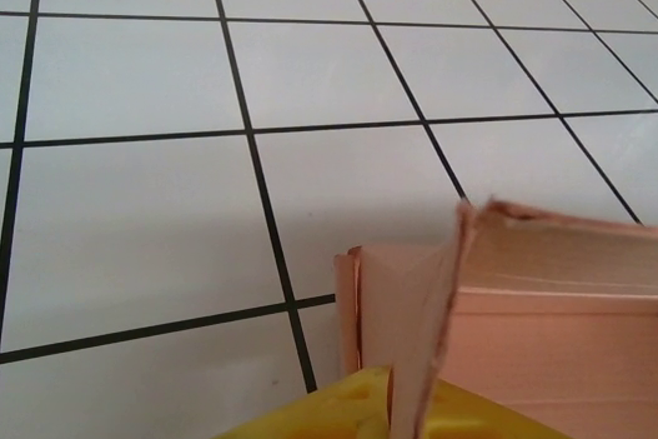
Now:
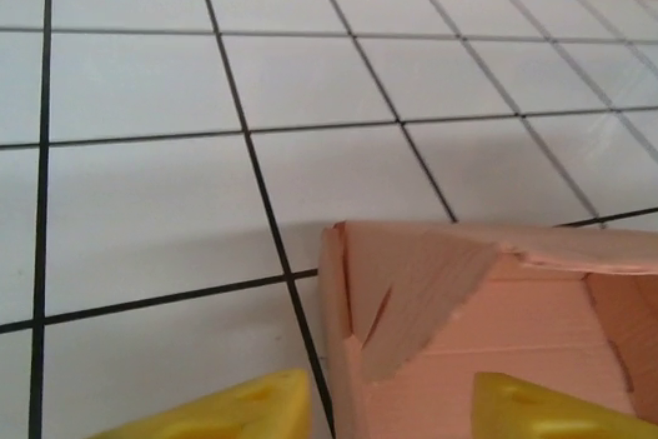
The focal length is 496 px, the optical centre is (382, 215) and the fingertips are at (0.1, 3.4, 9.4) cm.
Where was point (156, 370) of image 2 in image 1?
[129, 423]
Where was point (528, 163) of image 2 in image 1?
[569, 170]
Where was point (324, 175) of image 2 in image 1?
[335, 183]
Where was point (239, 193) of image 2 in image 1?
[237, 202]
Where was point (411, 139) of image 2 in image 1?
[436, 141]
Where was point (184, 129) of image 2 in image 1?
[178, 127]
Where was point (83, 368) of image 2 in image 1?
[41, 419]
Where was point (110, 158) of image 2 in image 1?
[92, 160]
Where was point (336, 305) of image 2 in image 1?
[344, 352]
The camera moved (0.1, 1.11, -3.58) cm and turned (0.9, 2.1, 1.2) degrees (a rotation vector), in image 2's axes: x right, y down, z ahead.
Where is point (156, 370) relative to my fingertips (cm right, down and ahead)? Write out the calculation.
In image 1: (129, 423)
Lens distortion: small
Corrected for the turn = (129, 423) rotated by (-0.9, -2.1, -1.2) degrees = (108, 442)
Disparity in y = 442 - 370 = 72 px
Pixels from centre = 442 - 215 = 227 px
Depth = (focal length * move down - pixels from centre * move ahead) / disparity = (496 * 1.11 - 227 * (-3.58)) / 72 = (550.56 - (-812.66)) / 72 = 1363.22 / 72 = 18.9 cm
Right of the camera = (x - centre x) * depth / focal length = (156 - 382) * 18.9 / 496 = -8.6 cm
Down from the camera = (y - centre y) * depth / focal length = (370 - 215) * 18.9 / 496 = 5.9 cm
From the fingertips = (right, down, depth) - fingertips = (-8.6, 5.9, 18.9) - (0.1, 3.4, 9.4) = (-8.7, 2.5, 9.5) cm
Between the fingers? no
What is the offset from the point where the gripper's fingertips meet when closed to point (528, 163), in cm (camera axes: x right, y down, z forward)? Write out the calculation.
In image 1: (569, 170)
Lens distortion: small
Corrected for the turn = (569, 170) rotated by (-0.9, -2.1, -1.2) degrees = (547, 175)
Disparity in x = 547 - 528 = 19 px
Pixels from centre = 547 - 382 = 165 px
Depth = (focal length * move right - pixels from centre * move ahead) / disparity = (496 * 0.1 - 165 * (-3.58)) / 19 = (49.6 - (-590.7)) / 19 = 640.3 / 19 = 33.7 cm
Right of the camera = (x - centre x) * depth / focal length = (528 - 382) * 33.7 / 496 = 9.9 cm
Down from the camera = (y - centre y) * depth / focal length = (163 - 215) * 33.7 / 496 = -3.5 cm
From the fingertips = (right, down, depth) - fingertips = (9.9, -3.5, 33.7) - (0.1, 3.4, 9.4) = (9.8, -6.9, 24.3) cm
Between the fingers? no
